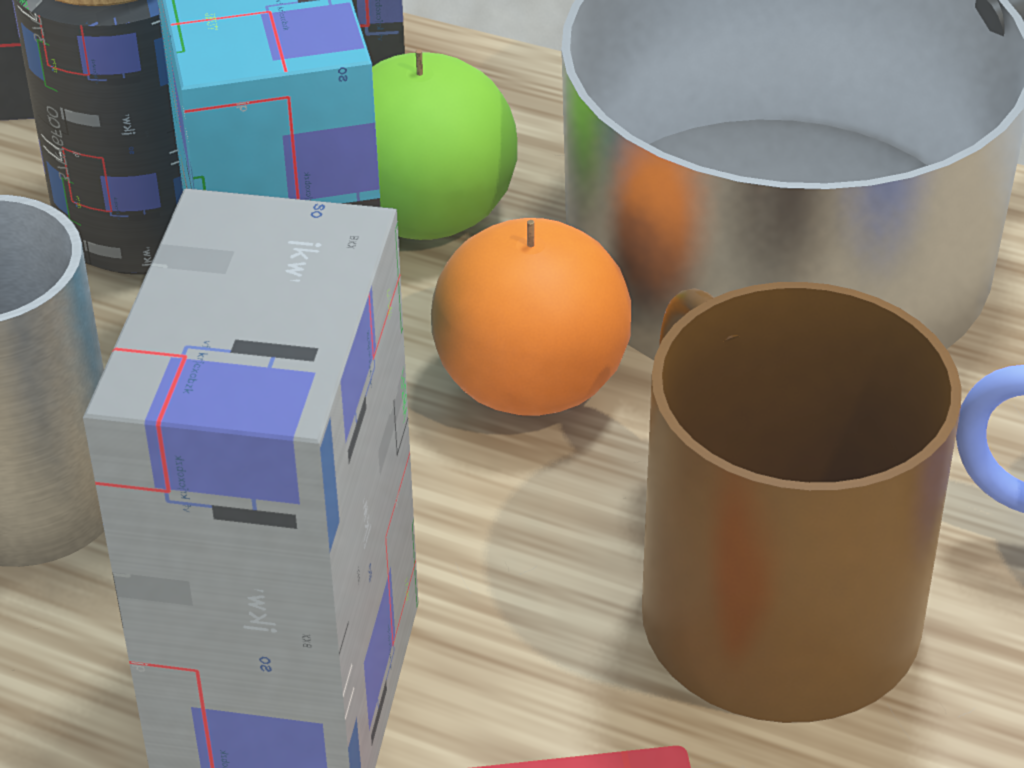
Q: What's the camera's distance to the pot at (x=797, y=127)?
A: 93.7cm
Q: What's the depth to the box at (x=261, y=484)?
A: 58.3cm
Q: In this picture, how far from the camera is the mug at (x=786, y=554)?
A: 66.2cm
